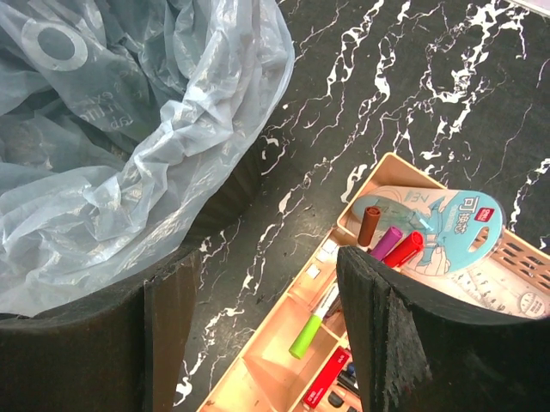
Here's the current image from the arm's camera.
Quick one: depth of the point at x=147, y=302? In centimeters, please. 8.4 cm.
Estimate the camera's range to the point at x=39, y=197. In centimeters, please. 14.4 cm.
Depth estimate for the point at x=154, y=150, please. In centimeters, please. 13.0 cm.
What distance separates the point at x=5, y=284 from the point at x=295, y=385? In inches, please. 10.8 in.
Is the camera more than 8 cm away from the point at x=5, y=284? Yes.
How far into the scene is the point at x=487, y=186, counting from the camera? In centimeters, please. 38.4 cm.
